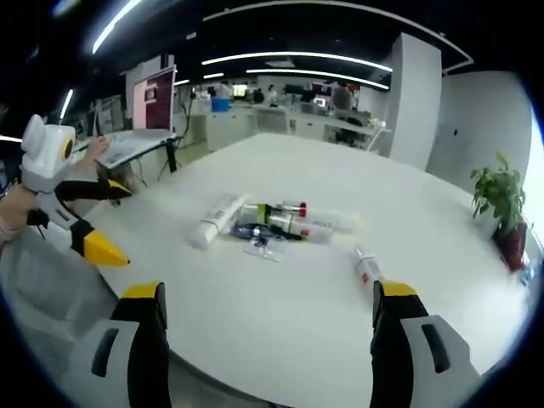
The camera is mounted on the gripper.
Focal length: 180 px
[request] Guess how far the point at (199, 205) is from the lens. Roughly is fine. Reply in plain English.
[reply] The depth is 16 inches.
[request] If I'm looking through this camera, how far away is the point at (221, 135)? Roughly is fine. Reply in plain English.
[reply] About 106 inches from the camera.
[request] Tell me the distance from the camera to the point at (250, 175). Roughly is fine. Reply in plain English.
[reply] 22 inches from the camera.
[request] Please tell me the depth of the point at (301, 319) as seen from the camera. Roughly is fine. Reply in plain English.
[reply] Maybe 8 inches.
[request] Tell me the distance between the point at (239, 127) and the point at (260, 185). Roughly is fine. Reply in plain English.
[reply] Around 90 inches, point to point.
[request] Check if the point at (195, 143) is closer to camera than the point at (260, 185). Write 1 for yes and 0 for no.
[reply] 0
